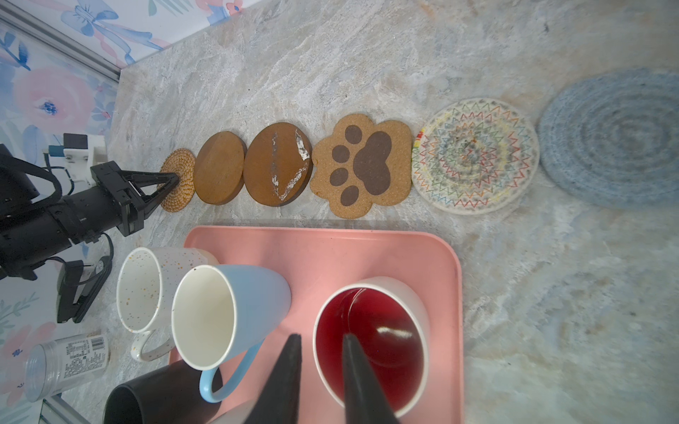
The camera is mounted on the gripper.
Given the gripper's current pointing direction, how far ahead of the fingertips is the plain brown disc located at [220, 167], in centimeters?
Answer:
30.3 cm
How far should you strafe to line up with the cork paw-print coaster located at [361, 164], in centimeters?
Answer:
right: 4.2 cm
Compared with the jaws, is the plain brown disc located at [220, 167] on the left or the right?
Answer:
left
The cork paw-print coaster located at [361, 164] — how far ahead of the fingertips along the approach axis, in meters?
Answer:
0.215 m
